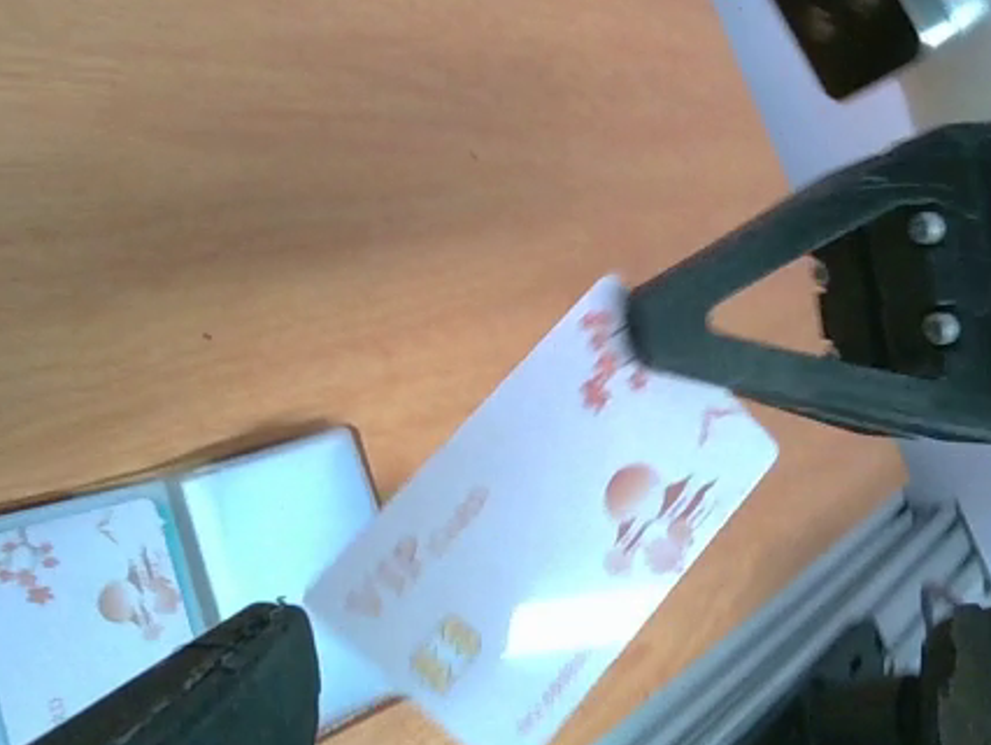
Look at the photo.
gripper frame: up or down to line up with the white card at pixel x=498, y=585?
Down
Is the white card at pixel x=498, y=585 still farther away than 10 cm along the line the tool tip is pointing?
No
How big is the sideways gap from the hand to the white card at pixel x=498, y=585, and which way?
Left 2.5 cm
